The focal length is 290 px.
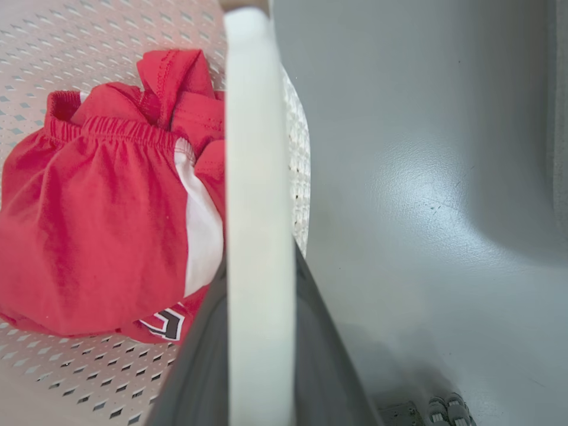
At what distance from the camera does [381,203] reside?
18.9 centimetres

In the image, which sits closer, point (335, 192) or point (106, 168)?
point (106, 168)

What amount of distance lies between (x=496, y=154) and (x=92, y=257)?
0.228m

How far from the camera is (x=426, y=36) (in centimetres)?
17.6

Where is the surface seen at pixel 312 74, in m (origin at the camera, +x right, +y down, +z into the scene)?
(0.019, -0.090, 0.191)

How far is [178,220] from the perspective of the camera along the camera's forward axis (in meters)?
0.148

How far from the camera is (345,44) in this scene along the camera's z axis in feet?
0.608

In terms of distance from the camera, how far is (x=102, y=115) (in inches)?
6.25

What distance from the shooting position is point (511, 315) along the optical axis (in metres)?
0.179

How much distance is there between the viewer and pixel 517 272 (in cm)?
17.6

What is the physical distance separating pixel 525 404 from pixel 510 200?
12.3 centimetres

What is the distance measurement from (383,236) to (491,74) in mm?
109

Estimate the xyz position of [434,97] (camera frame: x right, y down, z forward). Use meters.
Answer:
(0.089, -0.068, 0.178)

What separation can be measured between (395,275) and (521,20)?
0.160 metres

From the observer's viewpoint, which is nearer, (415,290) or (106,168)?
(106,168)

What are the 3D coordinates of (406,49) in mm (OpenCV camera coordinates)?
(73, -98, 179)

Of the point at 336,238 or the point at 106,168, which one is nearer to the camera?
the point at 106,168

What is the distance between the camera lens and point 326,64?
0.189m

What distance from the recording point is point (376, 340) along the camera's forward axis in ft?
0.645

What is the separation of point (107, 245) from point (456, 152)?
0.200 meters

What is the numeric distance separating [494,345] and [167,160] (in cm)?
21.9
